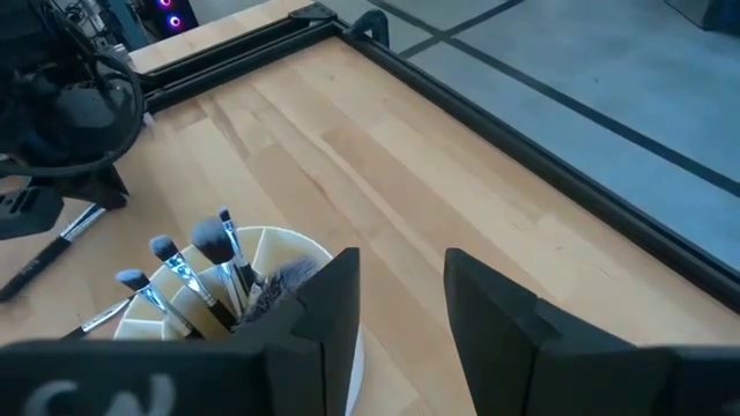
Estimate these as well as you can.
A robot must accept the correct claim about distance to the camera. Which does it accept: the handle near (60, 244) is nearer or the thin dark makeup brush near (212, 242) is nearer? the thin dark makeup brush is nearer
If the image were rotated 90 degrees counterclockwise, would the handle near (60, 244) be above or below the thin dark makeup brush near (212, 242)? below
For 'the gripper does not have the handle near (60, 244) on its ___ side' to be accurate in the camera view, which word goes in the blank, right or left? right
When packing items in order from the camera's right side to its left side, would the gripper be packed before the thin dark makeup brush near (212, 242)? yes
